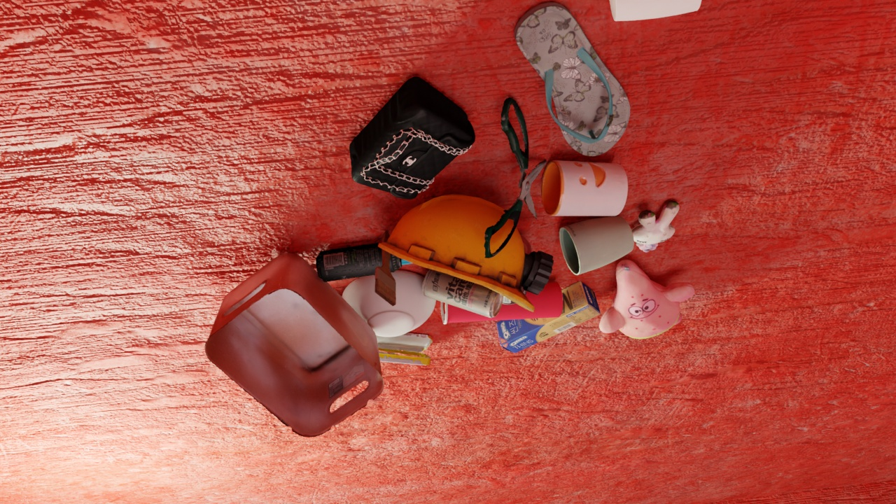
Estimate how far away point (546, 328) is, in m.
1.253
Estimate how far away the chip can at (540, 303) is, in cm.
120.3
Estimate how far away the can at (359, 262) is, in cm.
106.7
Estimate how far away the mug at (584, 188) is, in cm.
96.2
